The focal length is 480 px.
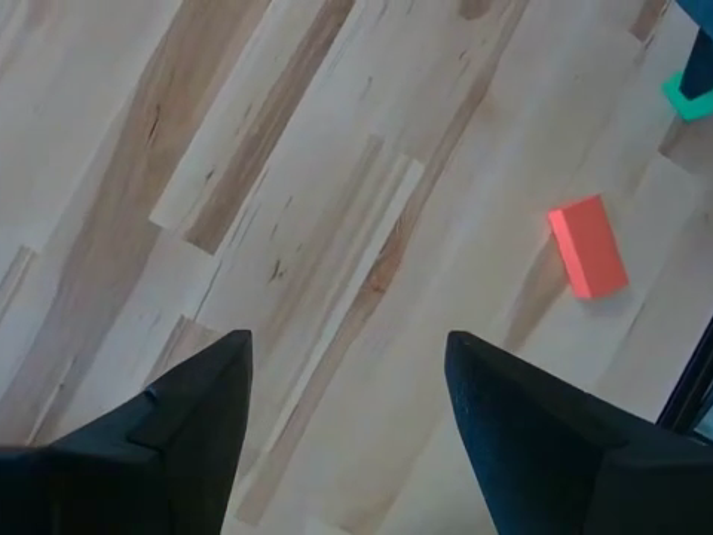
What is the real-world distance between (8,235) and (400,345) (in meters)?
0.242

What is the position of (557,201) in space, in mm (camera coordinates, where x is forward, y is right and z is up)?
(327, 131, 43)

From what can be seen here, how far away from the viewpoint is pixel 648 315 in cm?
34.5

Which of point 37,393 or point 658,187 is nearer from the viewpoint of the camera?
point 37,393

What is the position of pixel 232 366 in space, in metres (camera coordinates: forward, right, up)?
(0.083, -0.022, -0.018)

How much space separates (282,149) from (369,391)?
159mm

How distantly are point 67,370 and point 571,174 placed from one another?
0.338 metres

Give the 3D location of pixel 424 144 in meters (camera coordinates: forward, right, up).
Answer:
(0.307, 0.042, 0.077)

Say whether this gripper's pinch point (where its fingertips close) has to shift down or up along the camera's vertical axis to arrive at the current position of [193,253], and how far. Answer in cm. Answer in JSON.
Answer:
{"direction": "up", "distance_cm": 2.9}

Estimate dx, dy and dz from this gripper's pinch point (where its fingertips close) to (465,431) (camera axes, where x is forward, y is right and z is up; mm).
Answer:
(-10, 22, -13)

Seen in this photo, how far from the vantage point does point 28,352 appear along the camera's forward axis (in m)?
0.261

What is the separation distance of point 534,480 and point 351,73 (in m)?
0.268

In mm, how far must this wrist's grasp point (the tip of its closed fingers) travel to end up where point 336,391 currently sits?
200

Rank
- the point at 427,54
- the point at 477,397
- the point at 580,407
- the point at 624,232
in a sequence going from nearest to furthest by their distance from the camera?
the point at 580,407
the point at 477,397
the point at 427,54
the point at 624,232

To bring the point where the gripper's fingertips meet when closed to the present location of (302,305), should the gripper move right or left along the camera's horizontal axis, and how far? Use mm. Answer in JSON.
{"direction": "left", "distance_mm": 34}

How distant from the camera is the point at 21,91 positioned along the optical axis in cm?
25.6

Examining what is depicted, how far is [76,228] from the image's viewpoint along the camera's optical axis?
0.869 ft

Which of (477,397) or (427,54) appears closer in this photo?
(477,397)

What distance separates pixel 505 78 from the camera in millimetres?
316

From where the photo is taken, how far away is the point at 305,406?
0.297 metres

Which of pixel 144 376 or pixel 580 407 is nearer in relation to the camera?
pixel 580 407

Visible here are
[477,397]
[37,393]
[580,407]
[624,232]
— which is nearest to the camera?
[580,407]

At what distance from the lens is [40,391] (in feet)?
0.864

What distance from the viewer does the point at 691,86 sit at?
0.315 m

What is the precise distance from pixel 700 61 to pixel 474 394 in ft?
0.984

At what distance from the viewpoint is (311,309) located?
0.970 ft
